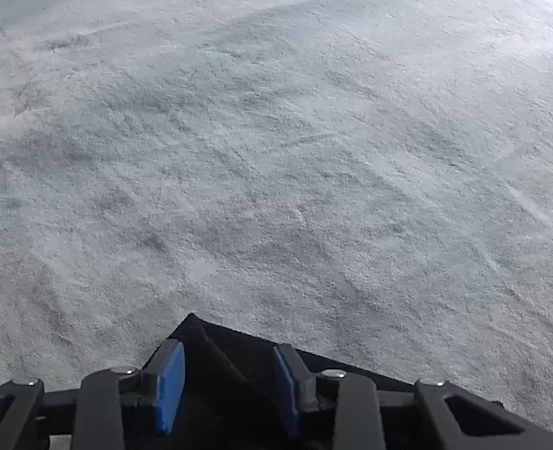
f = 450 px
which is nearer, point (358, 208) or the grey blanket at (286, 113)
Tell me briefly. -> Point (358, 208) is closer.
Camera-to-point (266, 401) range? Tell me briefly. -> The depth is 0.148 metres.
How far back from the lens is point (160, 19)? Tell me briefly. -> Close to 0.396 metres.
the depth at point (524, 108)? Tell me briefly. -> 0.307 metres or so.
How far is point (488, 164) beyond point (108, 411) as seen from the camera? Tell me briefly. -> Something like 0.189 metres.
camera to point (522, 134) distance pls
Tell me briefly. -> It's roughly 0.285 metres from the lens.
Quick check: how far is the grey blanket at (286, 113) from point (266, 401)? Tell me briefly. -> It's about 0.198 metres.
